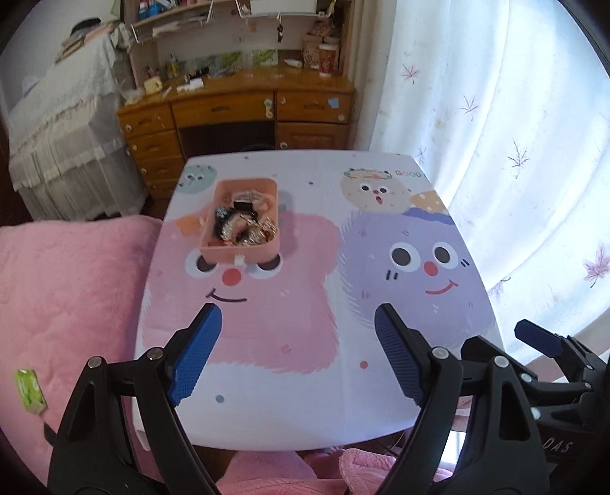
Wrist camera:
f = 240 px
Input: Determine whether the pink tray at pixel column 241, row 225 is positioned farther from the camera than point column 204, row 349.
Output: yes
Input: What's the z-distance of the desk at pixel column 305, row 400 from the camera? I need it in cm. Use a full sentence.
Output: The camera is separated from the desk at pixel column 305, row 400 by 27.1 cm.
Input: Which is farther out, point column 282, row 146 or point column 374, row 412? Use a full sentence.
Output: Between point column 282, row 146 and point column 374, row 412, the one lying at greater depth is point column 282, row 146.
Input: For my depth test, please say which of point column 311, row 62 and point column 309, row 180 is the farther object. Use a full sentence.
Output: Between point column 311, row 62 and point column 309, row 180, the object deeper in the scene is point column 311, row 62.
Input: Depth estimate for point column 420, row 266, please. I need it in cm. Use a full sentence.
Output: The range from the camera to point column 420, row 266 is 40.7 cm.
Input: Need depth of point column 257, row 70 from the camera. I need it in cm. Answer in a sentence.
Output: The distance from the camera to point column 257, row 70 comes out to 103.1 cm.
